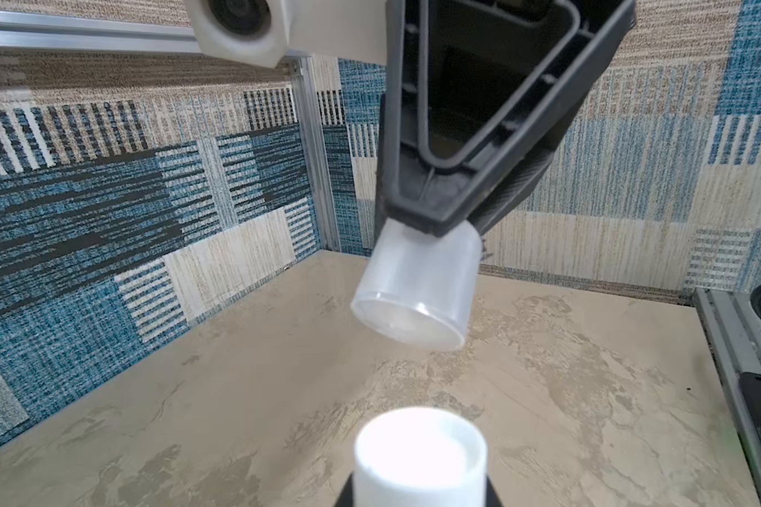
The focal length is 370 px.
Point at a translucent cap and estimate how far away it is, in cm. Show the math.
Location: (414, 297)
Endpoints: (364, 270), (474, 290)
Span in the image = √((474 − 364)² + (290 − 270)²) = 112 px
Real span ≈ 2.6 cm
Distance = focal length × real span ÷ span in the image = 370 × 2.6 ÷ 112 = 8.6 cm
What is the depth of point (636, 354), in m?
0.476
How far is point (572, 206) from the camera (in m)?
0.634
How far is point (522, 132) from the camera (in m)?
0.088
